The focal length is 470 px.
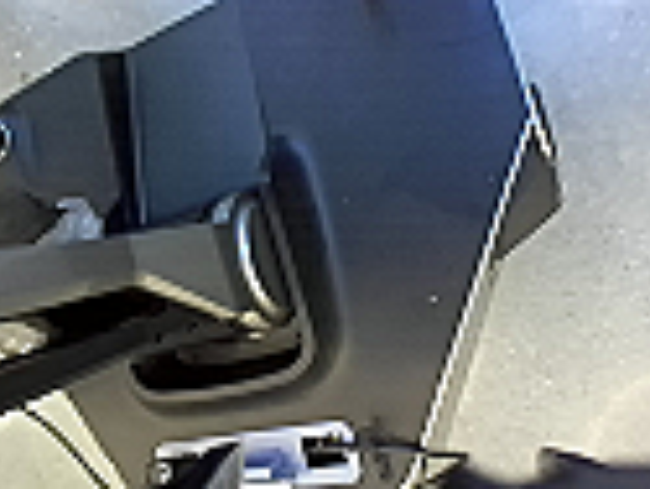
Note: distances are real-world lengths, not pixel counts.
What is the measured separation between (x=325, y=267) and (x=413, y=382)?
12.2cm

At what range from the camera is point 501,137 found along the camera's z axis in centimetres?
37.6

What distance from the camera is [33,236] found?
0.348 meters

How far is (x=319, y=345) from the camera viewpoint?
0.414 metres

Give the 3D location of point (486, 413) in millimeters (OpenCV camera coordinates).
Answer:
(229, 241, 664)

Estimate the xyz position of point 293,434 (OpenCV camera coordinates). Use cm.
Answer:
(-2.8, 16.8, 41.4)

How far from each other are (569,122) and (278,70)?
0.397 m

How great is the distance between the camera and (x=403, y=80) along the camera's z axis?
0.400 metres

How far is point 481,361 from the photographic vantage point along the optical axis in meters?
0.665

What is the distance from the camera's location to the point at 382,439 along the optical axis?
39.8 centimetres

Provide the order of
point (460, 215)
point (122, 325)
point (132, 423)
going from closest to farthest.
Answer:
1. point (122, 325)
2. point (460, 215)
3. point (132, 423)

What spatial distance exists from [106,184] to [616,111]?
0.619 metres

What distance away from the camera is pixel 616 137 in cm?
59.2

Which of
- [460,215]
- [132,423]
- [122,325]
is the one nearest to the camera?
[122,325]

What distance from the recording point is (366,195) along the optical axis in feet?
1.328

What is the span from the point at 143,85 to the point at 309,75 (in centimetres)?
22.0

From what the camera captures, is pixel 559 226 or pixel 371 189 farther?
pixel 559 226

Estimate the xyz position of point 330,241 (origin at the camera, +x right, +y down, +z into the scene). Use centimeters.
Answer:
(0.4, -0.2, 41.3)

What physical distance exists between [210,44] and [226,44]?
2.3cm

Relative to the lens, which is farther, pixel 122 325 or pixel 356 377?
pixel 356 377

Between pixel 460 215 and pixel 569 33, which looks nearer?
pixel 460 215

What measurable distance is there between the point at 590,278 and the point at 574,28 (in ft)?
1.060

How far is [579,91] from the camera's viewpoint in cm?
60.0
